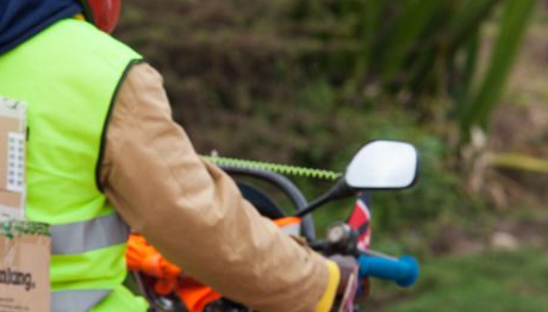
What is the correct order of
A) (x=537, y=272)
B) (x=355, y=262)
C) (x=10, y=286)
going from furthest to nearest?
(x=537, y=272) > (x=355, y=262) > (x=10, y=286)

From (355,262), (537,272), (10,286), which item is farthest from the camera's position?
(537,272)

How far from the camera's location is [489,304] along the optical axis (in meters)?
18.8

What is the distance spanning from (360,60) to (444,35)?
717 millimetres

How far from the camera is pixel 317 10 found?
20412 mm

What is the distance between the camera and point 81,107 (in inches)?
259

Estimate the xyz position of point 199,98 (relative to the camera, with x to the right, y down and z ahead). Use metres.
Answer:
(-0.45, -0.35, 19.47)

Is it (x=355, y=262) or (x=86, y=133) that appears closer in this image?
(x=86, y=133)

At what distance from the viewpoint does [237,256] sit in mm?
6880

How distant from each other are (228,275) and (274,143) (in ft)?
41.7

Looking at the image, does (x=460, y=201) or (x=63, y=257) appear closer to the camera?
(x=63, y=257)

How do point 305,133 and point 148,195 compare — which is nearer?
point 148,195

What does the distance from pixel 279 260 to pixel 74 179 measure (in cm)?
63

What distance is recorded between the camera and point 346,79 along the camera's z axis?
2186cm

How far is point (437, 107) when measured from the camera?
73.1 ft

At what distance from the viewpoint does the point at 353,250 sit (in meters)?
7.85

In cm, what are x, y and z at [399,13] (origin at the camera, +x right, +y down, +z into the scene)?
(84, -95, 2160)

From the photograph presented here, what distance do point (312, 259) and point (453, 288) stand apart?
39.7 ft

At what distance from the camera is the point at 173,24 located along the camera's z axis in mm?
18821

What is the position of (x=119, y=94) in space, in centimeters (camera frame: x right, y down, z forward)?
(-31, -13, 658)

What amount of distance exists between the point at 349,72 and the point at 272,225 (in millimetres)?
14748

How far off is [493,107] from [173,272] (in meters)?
14.7

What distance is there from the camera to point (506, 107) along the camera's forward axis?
83.1 feet
